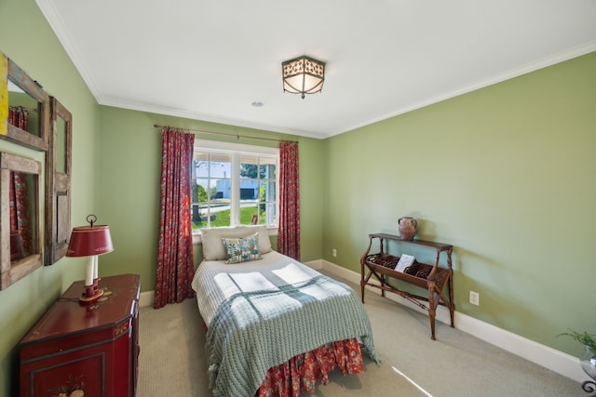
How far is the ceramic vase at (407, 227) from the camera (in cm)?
277.6
